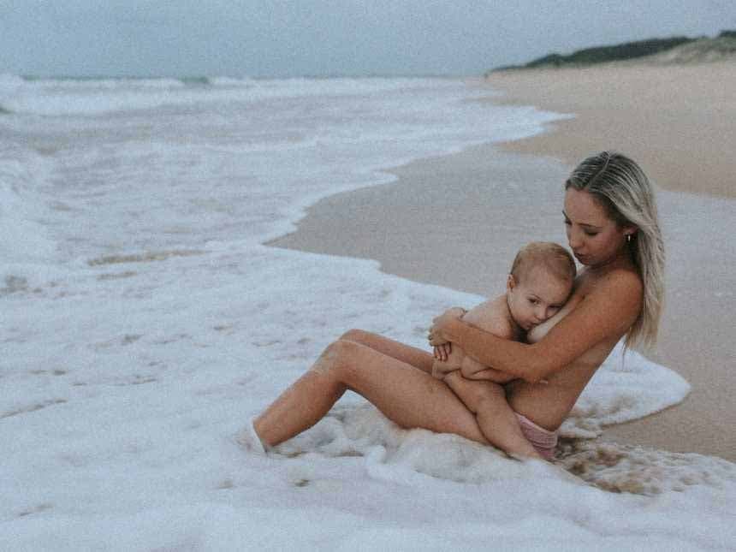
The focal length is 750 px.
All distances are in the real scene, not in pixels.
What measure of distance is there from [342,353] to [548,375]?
2.66 feet

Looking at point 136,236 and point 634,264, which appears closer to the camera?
point 634,264

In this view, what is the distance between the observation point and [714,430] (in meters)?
3.29

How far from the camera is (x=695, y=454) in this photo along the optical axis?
3.07 m

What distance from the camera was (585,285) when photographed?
284cm

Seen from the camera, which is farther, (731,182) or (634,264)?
(731,182)

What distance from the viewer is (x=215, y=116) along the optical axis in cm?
2519

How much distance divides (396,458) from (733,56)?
61.3 meters

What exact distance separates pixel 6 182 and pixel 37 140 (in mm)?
8961

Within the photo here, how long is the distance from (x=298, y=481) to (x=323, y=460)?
0.21 m

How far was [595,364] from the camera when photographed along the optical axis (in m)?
2.90

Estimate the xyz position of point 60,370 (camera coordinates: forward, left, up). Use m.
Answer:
(4.16, 1.71, -0.53)

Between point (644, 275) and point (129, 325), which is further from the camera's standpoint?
point (129, 325)

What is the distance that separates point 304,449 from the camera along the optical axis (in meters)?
3.14

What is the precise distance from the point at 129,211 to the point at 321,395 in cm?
620

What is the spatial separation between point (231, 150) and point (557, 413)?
40.2ft

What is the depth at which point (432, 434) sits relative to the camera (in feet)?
9.86

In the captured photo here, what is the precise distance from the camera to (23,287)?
5.73 meters

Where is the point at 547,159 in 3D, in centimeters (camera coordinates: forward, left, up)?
(1073, -258, 167)

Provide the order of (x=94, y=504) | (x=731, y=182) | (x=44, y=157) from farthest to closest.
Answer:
(x=44, y=157), (x=731, y=182), (x=94, y=504)

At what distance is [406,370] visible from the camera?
302 centimetres

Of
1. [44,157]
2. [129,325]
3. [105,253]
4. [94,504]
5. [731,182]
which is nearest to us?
[94,504]

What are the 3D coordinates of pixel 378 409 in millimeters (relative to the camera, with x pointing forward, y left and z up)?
(3234, -46, -578)
